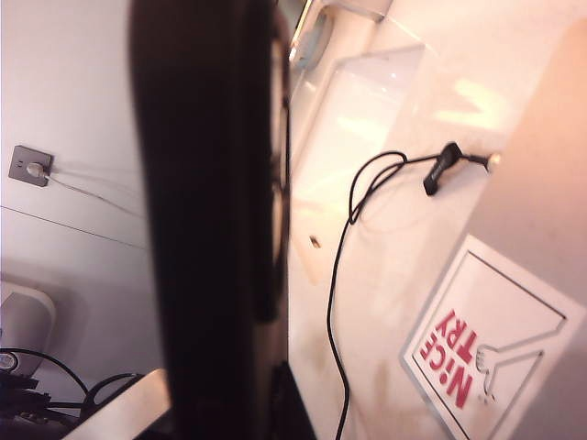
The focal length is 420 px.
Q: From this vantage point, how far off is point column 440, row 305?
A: Looks like 25.7 centimeters.
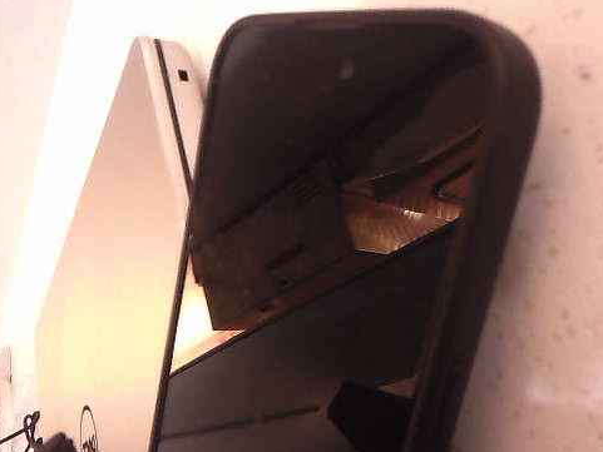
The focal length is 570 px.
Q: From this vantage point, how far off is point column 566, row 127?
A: Looks like 7.8 centimeters.
